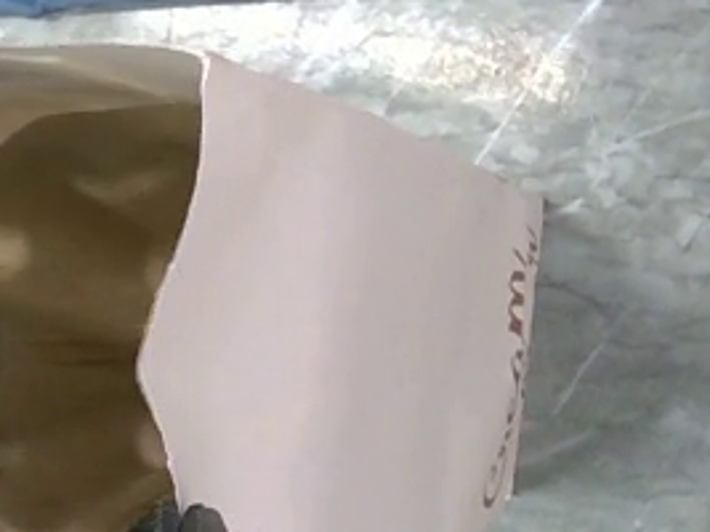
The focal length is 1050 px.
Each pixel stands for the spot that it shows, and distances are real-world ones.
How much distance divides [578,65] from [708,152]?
2.08 inches

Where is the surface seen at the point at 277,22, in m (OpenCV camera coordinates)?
(-0.031, -0.093, 0.419)

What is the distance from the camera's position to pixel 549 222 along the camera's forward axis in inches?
15.21

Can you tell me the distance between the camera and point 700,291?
14.57 inches

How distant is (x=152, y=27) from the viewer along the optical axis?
43.7cm

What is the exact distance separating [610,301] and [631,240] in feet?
0.072

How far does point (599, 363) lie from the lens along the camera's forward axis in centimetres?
38.0

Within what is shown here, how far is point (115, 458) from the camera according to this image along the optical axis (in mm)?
239

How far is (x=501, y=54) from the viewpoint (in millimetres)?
392

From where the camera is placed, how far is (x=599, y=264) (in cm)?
38.1

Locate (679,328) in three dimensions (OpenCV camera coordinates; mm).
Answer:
(109, 22, 372)

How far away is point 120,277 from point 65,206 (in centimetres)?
2.1

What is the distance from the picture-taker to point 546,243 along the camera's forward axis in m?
0.387

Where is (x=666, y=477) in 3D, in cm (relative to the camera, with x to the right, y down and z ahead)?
(10.7, 7.4, 37.3)

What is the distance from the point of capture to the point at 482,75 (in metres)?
0.394
